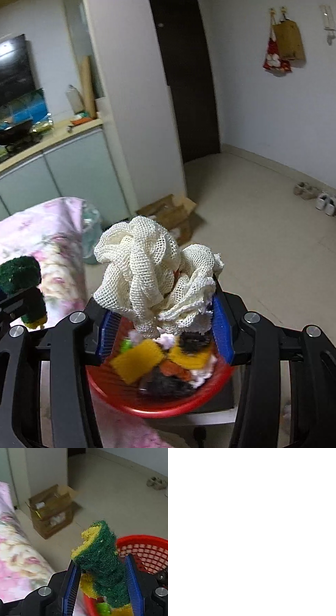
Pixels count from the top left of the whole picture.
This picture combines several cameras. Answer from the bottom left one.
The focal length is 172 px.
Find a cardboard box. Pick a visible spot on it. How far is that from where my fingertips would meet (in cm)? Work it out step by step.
Where the fingertips would meet: pixel (100, 562), depth ≈ 13.1 cm
Cardboard box: pixel (51, 511), depth ≈ 104.8 cm
Forward = object depth - fingertip depth = 104.8 - 13.1 = 91.7 cm
Right of the fingertips ≈ -31.0 cm
Down from the fingertips ≈ -7.5 cm
Total distance = √(forward² + right² + down²) = √(91.7² + (-31.0)² + (-7.5)²) = 97.1 cm
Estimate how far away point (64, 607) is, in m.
0.071
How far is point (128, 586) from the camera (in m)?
0.100
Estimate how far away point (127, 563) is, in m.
0.109
